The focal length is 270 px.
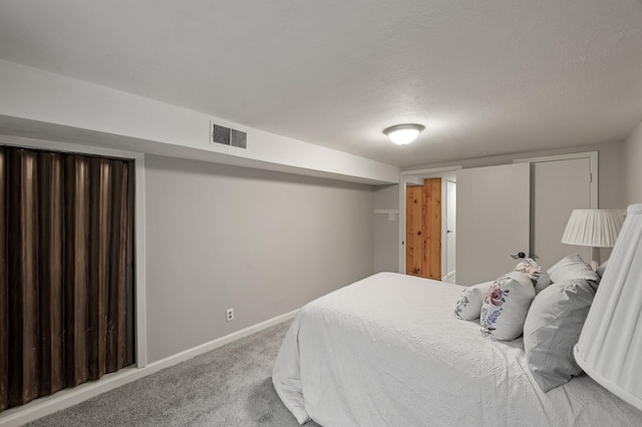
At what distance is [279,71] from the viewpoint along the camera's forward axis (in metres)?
1.57

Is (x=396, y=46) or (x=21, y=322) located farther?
(x=21, y=322)

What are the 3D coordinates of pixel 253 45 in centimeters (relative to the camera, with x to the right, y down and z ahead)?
(-33, -81, 133)

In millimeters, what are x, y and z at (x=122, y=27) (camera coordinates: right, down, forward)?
(-863, -811, 1192)

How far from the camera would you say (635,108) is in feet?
6.77

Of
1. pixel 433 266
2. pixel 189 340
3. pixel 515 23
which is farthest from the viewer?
pixel 433 266

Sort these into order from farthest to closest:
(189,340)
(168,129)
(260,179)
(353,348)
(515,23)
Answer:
(260,179) → (189,340) → (168,129) → (353,348) → (515,23)

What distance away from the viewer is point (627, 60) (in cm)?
142

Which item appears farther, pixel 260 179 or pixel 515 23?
pixel 260 179

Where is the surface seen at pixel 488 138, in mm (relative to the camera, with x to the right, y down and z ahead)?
(1786, -799, 2926)

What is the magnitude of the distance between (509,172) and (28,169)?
4.68 metres

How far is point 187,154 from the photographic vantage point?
2.44m

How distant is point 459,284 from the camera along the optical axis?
152 inches

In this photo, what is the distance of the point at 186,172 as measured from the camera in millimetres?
2615

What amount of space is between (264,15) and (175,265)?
7.34 feet

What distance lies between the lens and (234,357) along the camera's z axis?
8.61ft

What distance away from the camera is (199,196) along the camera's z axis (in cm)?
271

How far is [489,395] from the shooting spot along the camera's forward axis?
1254 millimetres

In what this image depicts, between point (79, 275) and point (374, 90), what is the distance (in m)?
2.53

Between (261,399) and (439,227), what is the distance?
4.63 meters

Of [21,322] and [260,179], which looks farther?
[260,179]

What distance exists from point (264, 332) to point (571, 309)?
9.15 ft

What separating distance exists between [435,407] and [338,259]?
9.69 ft
